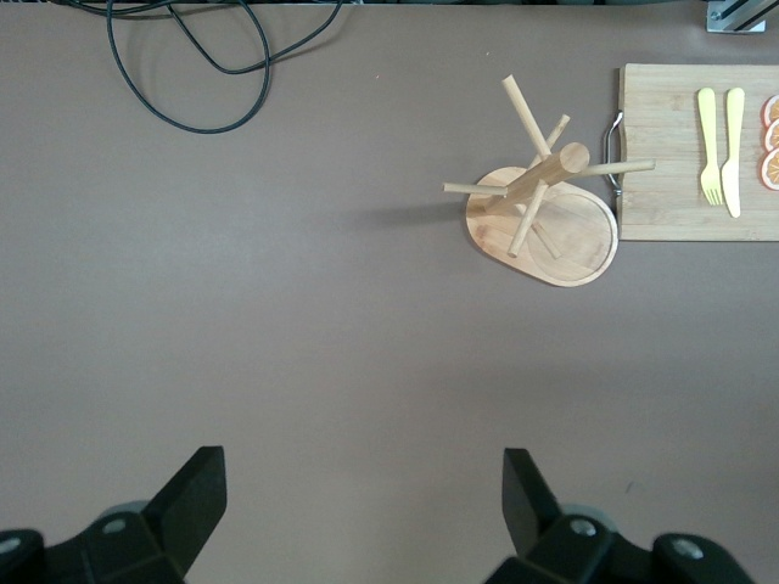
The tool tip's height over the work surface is 50 centimetres.
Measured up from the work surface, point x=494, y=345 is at 0 centimetres.
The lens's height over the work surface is 66 centimetres.
